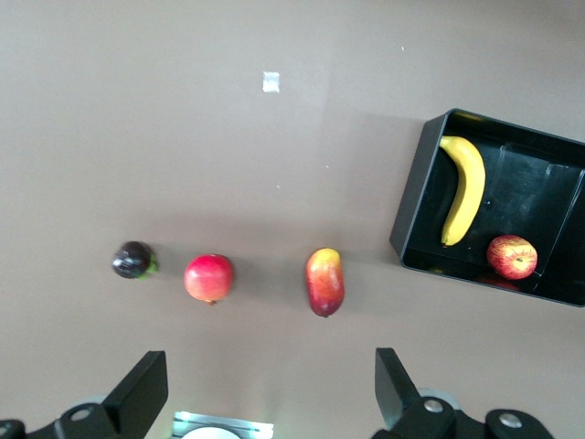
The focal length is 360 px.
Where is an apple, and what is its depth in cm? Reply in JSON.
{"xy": [513, 256], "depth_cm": 58.7}
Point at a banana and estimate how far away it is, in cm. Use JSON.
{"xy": [462, 151], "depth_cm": 55.6}
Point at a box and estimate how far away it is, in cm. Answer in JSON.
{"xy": [533, 200], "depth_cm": 61.7}
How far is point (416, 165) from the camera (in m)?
0.56
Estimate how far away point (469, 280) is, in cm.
55.0
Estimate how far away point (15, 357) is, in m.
0.67
